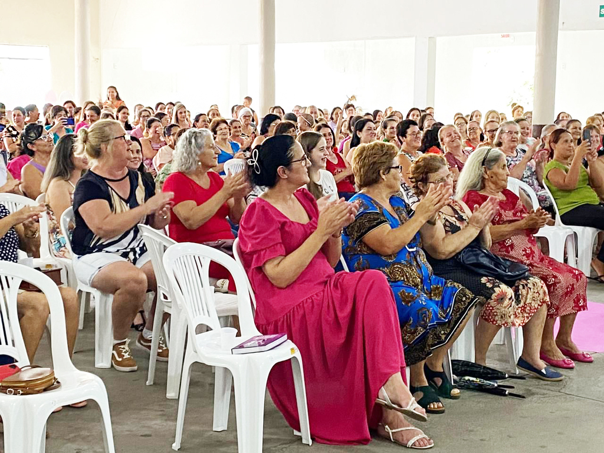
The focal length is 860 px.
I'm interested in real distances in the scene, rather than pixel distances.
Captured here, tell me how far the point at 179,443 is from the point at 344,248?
1.04 metres

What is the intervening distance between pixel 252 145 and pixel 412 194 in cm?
260

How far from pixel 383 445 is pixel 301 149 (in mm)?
1141

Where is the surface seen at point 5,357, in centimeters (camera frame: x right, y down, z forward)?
(-96, 43, 277)

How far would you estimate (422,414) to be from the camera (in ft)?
9.66

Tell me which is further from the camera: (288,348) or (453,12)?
(453,12)

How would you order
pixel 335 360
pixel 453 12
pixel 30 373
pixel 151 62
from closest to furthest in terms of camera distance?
1. pixel 30 373
2. pixel 335 360
3. pixel 453 12
4. pixel 151 62

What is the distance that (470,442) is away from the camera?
3.10m

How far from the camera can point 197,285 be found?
321cm

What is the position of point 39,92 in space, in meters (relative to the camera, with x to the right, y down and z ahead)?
(-5.44, -2.77, 17.72)

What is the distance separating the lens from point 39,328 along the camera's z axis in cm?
312

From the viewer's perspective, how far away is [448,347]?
3559 mm

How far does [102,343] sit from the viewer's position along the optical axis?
13.1ft

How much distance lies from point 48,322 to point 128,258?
727mm

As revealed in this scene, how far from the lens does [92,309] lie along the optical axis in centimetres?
528

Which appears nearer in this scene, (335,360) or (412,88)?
(335,360)

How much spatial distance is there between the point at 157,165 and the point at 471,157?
3349 mm

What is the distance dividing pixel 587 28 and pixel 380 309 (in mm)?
10634

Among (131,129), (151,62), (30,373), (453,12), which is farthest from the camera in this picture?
(151,62)

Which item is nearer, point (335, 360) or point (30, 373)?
point (30, 373)

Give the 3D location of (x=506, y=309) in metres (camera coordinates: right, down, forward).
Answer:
(0.91, 0.37, 3.80)

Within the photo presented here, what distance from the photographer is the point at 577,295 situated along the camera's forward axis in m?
4.21

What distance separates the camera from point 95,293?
398 centimetres
